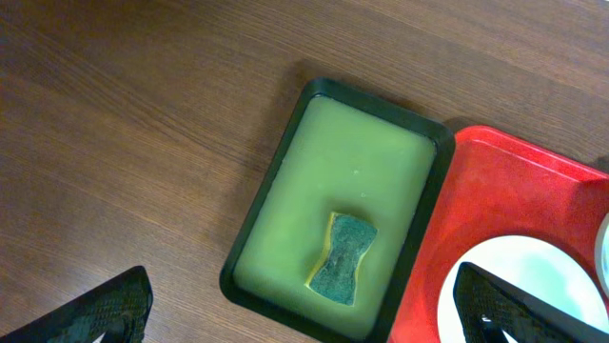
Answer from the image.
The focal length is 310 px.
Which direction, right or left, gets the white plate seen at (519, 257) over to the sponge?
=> Left.
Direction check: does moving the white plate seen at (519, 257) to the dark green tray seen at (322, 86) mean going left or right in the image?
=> Left.
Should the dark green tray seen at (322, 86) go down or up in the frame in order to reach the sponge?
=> Down.
